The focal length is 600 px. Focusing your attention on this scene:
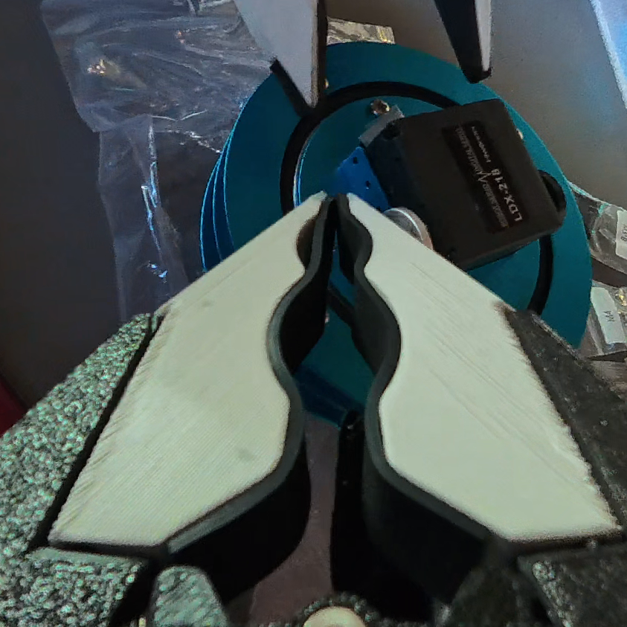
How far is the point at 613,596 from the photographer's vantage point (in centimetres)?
6.0

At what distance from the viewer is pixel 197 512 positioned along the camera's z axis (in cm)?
6.9

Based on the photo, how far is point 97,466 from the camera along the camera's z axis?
0.07 meters

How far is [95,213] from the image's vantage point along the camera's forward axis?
8.37 inches

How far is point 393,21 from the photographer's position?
29.5cm

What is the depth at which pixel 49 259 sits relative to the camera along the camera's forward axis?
20.3 cm

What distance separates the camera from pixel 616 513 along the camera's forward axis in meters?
0.07

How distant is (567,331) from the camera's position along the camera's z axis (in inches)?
7.02
